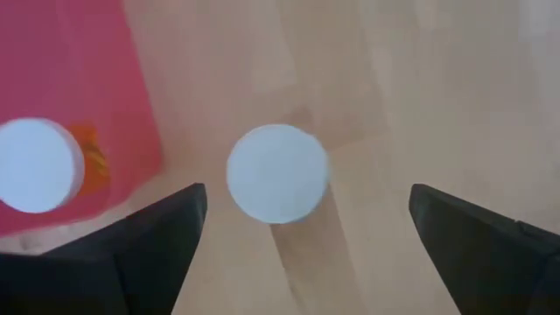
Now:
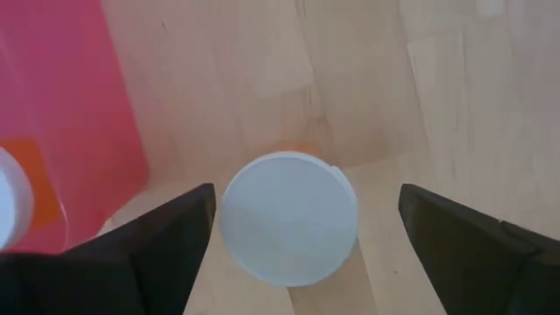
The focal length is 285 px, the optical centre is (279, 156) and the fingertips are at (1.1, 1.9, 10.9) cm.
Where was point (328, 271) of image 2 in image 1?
[305, 211]
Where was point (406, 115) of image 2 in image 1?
[369, 107]
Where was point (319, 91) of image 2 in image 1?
[301, 88]
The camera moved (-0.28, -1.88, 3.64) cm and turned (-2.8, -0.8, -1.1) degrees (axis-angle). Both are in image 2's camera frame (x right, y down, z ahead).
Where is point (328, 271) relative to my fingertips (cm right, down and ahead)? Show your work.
Match in image 1: (305, 211)
Lens distortion: small
Without the rotation = (305, 211) rotated by (2.8, 0.8, 1.1) degrees = (308, 197)
Parallax in y = 197 - 271 = -74 px
Pixels from centre = 197 - 156 = 41 px
Depth = (focal length × move down - pixels from centre × move ahead) / parallax = (285 × (-1.88) - 41 × 3.64) / (-74) = (-535.8 - 149.24) / (-74) = -685.04 / (-74) = 9.3 cm
Right of the camera = (x - centre x) × depth / focal length = (328 - 279) × 9.3 / 285 = 1.6 cm
Down from the camera = (y - centre y) × depth / focal length = (271 - 156) × 9.3 / 285 = 3.8 cm
Offset = (right, down, depth) - fingertips = (1.6, 3.8, 9.3) - (1.1, 1.9, 10.9) = (0.5, 1.9, -1.6) cm
Would closing now pinch that exact spot? maybe
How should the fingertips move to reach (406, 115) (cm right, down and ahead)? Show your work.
Match in image 1: (369, 107)
Lens distortion: small
Without the rotation = (369, 107) rotated by (2.8, 0.8, 1.1) degrees = (375, 94)
Parallax in x = 375 - 406 = -31 px
Pixels from centre = 375 - 279 = 96 px
Depth = (focal length × move right - pixels from centre × move ahead) / parallax = (285 × (-0.28) - 96 × 3.64) / (-31) = (-79.8 - 349.44) / (-31) = -429.24 / (-31) = 13.8 cm
Right of the camera = (x - centre x) × depth / focal length = (406 - 279) × 13.8 / 285 = 6.1 cm
Down from the camera = (y - centre y) × depth / focal length = (115 - 156) × 13.8 / 285 = -2.0 cm
Offset = (right, down, depth) - fingertips = (6.1, -2.0, 13.8) - (1.1, 1.9, 10.9) = (5.0, -3.9, 2.9) cm
Would closing now pinch that exact spot? no
